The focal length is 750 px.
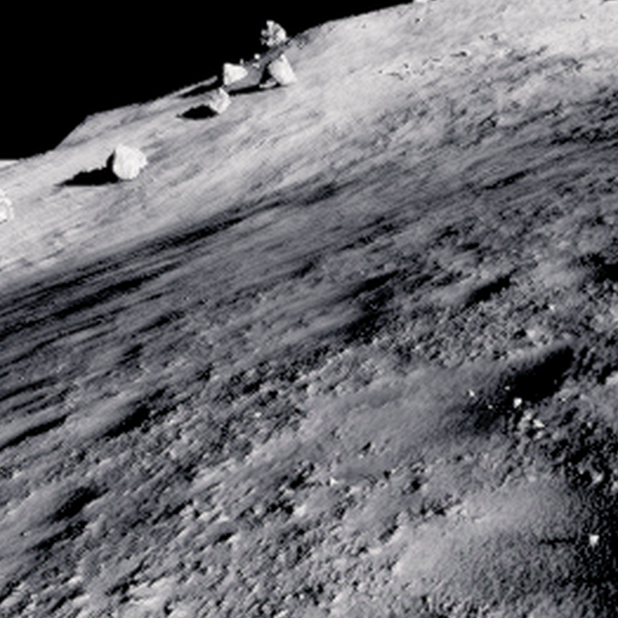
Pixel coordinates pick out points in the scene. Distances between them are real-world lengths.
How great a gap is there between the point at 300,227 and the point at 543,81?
26.2m

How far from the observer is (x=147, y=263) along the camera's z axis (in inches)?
790

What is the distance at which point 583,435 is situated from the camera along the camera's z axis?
3899 mm

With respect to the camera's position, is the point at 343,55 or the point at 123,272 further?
the point at 343,55

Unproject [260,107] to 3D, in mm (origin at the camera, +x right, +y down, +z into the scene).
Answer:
(-3561, -14966, 53416)

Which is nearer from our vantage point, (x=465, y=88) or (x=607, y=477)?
(x=607, y=477)

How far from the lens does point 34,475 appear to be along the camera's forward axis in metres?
5.48

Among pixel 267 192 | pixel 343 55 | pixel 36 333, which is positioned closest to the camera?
pixel 36 333

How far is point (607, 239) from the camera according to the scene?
7599 millimetres

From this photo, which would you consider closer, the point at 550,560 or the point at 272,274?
the point at 550,560

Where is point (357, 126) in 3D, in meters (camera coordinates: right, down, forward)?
(2.73, -10.55, 41.74)

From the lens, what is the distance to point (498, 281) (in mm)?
7146

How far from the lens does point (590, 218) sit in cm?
882

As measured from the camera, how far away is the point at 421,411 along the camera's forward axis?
4.68m

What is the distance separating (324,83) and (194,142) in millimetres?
12696

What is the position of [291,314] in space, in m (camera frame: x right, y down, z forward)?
(-0.20, 0.00, 8.29)

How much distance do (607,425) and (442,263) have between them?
193 inches

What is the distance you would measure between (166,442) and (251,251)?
10301mm

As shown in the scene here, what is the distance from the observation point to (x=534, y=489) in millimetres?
3567

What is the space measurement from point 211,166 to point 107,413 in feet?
124

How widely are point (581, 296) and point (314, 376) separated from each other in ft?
7.10

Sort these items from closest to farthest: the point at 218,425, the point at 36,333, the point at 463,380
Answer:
the point at 463,380 → the point at 218,425 → the point at 36,333

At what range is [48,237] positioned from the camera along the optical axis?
38.4 metres
